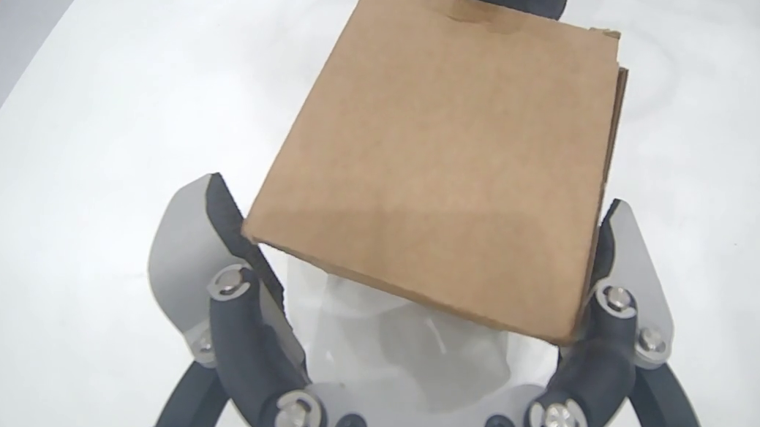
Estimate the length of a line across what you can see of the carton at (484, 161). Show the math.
Actual size ≈ 9.1 cm
Edges: (300, 111), (603, 193)
Apparent size = √((603 − 300)² + (193 − 111)²) = 314 px
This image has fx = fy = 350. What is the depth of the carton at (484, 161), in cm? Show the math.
Depth = focal length × actual size ÷ apparent size = 350 × 9.1 ÷ 314 = 10.1 cm
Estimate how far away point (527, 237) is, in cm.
9.3
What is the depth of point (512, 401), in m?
0.06
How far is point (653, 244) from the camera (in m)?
0.16
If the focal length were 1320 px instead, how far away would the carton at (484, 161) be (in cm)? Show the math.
Depth = focal length × actual size ÷ apparent size = 1320 × 9.1 ÷ 314 = 38.3 cm
